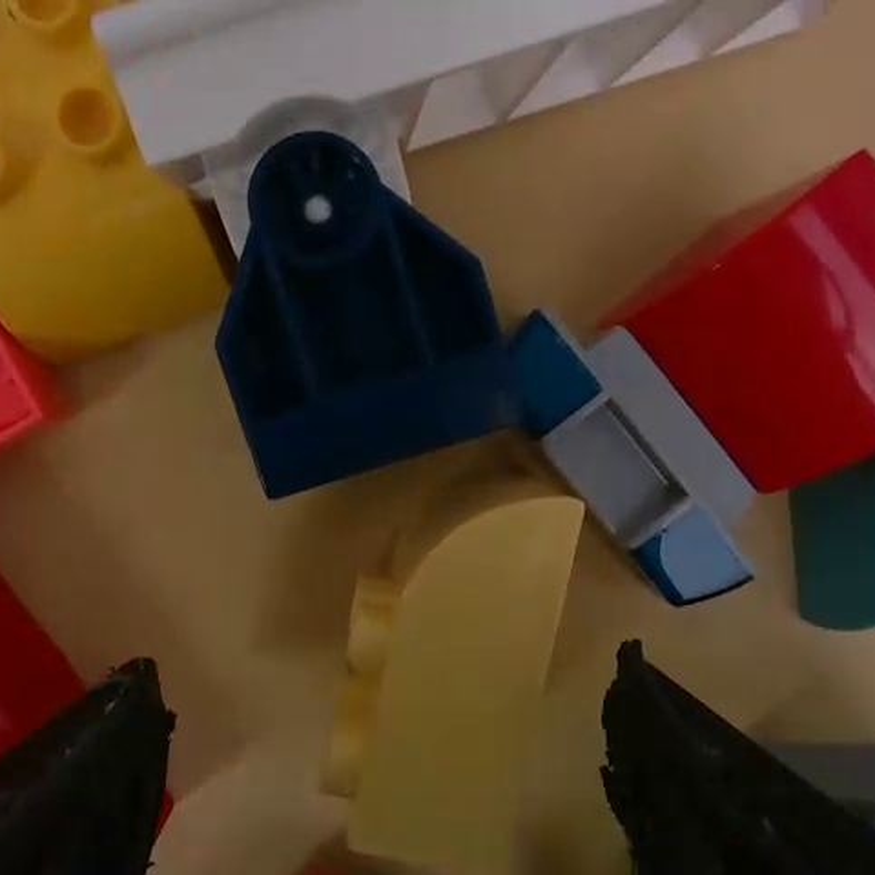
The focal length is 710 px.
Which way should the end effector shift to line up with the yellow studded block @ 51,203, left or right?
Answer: left
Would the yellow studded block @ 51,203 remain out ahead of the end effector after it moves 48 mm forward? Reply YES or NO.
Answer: NO
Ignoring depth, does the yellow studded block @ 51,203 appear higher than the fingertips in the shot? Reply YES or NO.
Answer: YES
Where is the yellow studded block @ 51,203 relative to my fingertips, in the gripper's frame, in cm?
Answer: left by 4.3 cm, up by 6.0 cm, forward by 2.7 cm
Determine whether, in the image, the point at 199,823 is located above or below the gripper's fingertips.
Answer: below
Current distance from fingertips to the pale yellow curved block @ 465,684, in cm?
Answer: approx. 1.5 cm
